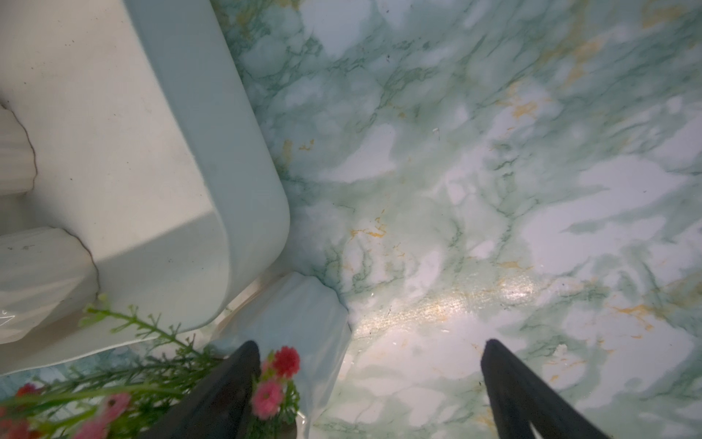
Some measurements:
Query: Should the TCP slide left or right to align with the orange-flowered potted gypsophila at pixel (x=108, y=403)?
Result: left
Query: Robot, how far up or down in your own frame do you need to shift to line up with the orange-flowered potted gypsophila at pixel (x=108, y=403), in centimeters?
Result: down by 1.0 cm
